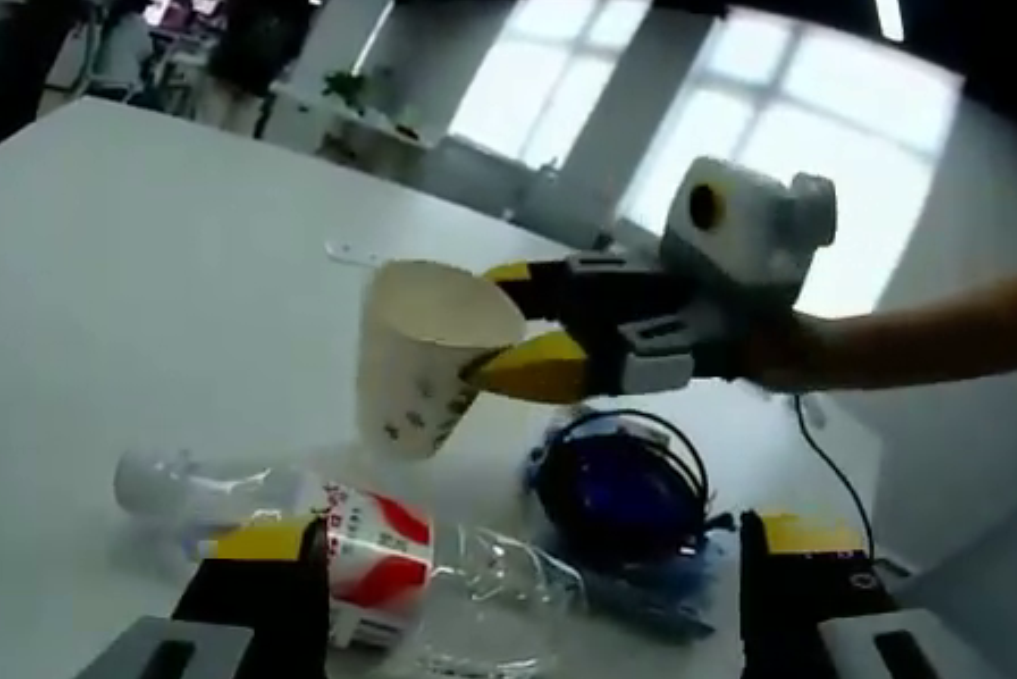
what length is the paper cup
Answer in a sentence.
Tip to tip, the paper cup measures about 3.6 in.
Depth comparison between the bottle and the paper cup: which is farther? Answer in a sentence.
Depth comparison of the bottle and the paper cup: the farther is the paper cup.
Set the gripper width for the paper cup: how wide is it? Answer in a sentence.
From the image, the width of the paper cup is estimated at 2.3 in.
